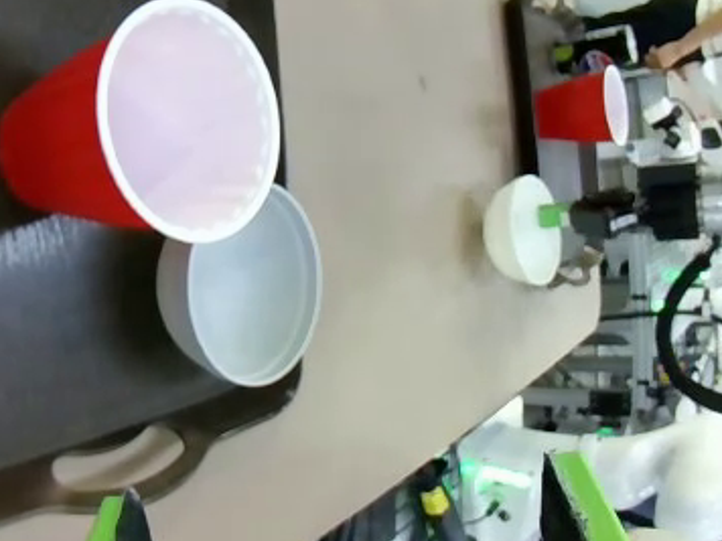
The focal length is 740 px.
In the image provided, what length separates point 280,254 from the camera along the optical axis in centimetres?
44.5

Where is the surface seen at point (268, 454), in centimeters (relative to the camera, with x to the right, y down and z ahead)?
(-6.4, 13.1, 50.8)

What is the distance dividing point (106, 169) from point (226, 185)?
2.84 inches

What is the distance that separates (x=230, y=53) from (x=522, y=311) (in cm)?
66.6

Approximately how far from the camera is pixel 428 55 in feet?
2.325

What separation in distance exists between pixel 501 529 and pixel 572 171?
1.954 feet

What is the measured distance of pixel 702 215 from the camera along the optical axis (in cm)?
64.8

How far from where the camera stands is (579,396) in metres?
3.057

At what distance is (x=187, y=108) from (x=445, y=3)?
49.9 cm

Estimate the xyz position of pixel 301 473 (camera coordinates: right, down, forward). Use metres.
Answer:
(-0.043, 0.153, 0.537)

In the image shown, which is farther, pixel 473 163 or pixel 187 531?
pixel 473 163

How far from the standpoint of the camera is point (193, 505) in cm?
44.7

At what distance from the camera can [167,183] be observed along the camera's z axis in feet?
1.072

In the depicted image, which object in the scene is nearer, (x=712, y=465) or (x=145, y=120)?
(x=145, y=120)

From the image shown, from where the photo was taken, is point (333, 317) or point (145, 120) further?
point (333, 317)

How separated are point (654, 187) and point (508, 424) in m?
0.632

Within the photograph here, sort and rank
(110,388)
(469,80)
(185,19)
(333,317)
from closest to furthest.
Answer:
1. (185,19)
2. (110,388)
3. (333,317)
4. (469,80)

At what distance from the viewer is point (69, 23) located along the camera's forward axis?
36.3 centimetres

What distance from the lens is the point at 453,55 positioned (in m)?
0.754

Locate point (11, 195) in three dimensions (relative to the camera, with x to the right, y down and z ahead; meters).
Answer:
(-0.175, -0.036, 0.338)

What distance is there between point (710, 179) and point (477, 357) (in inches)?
12.11

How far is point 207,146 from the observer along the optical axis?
32.6 cm

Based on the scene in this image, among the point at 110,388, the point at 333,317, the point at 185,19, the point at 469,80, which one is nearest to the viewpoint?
the point at 185,19
